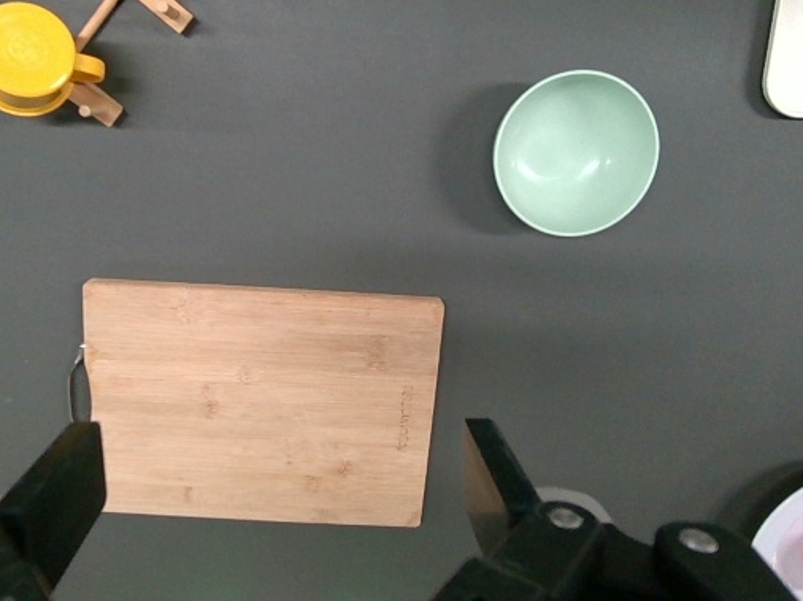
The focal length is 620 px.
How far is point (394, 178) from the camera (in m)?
0.553
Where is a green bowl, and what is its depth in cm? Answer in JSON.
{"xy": [575, 153], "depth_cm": 53.7}
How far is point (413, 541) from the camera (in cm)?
63.0
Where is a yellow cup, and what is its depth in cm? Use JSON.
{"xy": [26, 61], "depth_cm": 42.6}
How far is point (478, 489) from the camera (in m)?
0.135
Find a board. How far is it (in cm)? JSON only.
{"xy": [262, 401], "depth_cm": 58.3}
